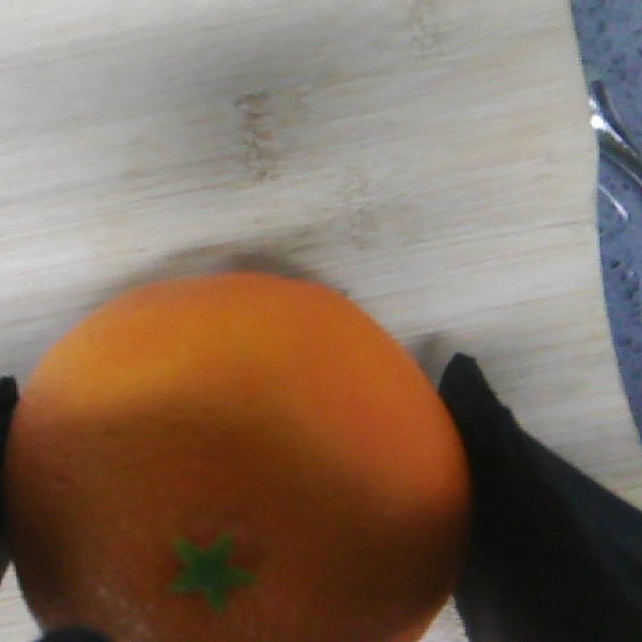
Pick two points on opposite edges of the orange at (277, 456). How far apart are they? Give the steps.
True size: about 6.6 cm
Opposite edges: (7, 456), (466, 456)
Size in the image = 466 - 7 = 459 px
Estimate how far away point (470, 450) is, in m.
0.102
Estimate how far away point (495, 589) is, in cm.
9.1
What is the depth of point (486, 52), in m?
0.142
